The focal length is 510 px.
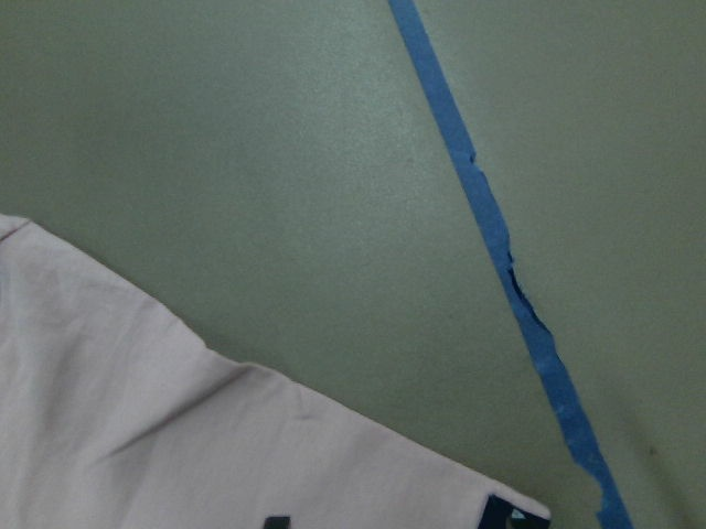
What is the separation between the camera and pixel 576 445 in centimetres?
17.5

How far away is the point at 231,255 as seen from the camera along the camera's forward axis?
0.20 meters

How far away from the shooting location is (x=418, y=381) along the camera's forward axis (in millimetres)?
182

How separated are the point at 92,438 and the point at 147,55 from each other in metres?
0.15

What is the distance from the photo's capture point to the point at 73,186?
0.20 m

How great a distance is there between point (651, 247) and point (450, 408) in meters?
0.10

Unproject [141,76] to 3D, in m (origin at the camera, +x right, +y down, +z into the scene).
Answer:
(-0.090, -0.079, 0.215)

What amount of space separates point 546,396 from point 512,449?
0.072ft

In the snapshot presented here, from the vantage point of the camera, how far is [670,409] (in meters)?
0.18

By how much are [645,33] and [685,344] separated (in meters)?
0.13

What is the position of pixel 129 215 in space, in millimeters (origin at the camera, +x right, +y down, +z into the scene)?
(-89, -19, 202)

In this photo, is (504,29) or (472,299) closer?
(472,299)

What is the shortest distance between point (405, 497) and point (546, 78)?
169 millimetres

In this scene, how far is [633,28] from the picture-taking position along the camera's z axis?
0.21 meters

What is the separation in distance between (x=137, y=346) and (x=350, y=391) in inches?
3.11

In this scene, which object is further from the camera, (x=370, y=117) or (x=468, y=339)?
(x=370, y=117)

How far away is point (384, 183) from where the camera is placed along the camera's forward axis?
0.655 feet

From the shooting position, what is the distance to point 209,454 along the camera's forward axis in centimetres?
17.9

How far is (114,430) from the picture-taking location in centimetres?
17.7

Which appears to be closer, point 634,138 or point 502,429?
point 502,429

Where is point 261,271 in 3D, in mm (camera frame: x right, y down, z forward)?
(-35, 3, 194)
